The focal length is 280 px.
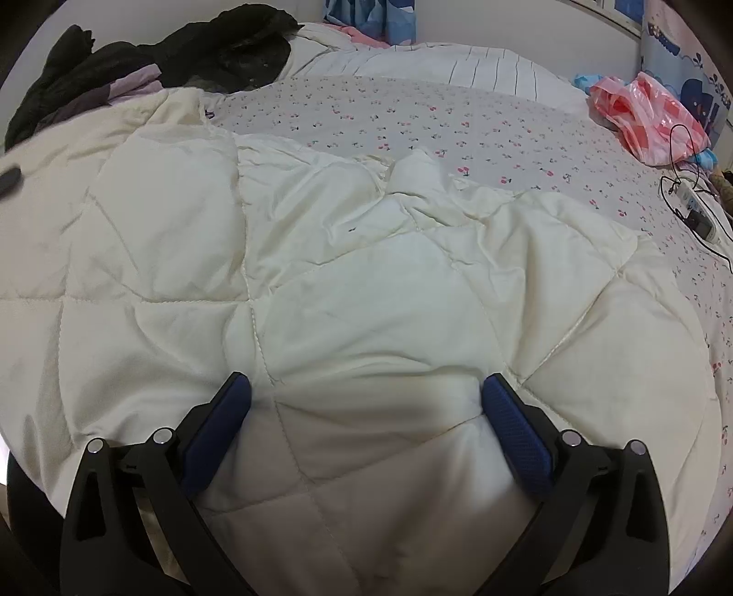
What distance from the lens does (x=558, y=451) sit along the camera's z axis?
58 mm
